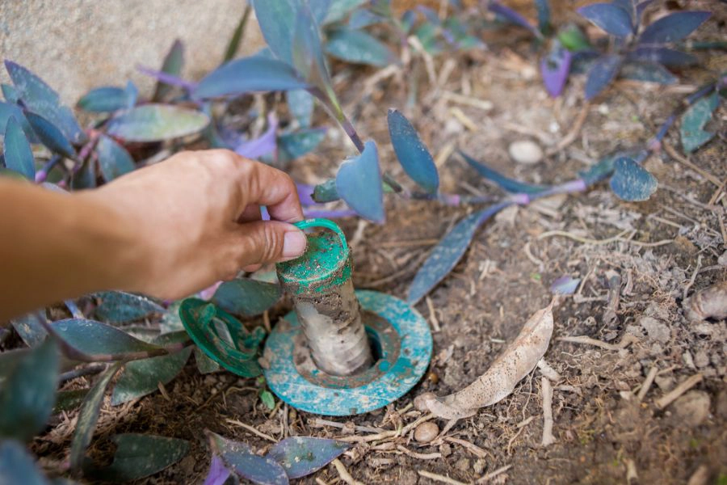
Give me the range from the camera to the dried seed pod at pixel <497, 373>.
54.3 cm

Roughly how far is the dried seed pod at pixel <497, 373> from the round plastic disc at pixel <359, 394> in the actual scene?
8.7 cm

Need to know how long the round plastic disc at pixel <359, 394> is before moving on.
10.7 cm

